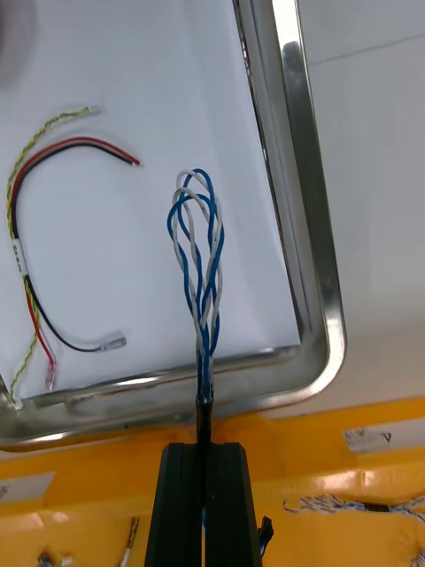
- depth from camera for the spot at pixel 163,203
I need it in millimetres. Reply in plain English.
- The range from the camera to the spot at pixel 163,203 is 206 millimetres.
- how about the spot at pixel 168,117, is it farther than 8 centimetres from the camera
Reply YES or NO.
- YES
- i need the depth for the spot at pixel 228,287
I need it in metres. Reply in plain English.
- From the viewpoint of this photo, the spot at pixel 228,287 is 0.222 metres away.
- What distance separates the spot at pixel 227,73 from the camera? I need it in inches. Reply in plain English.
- The z-distance from the camera to the spot at pixel 227,73 is 7.2 inches.
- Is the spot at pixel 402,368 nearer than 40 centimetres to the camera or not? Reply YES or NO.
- YES
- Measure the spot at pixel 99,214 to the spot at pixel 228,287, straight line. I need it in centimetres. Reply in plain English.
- The spot at pixel 228,287 lies at a distance from the spot at pixel 99,214 of about 9.1 centimetres.
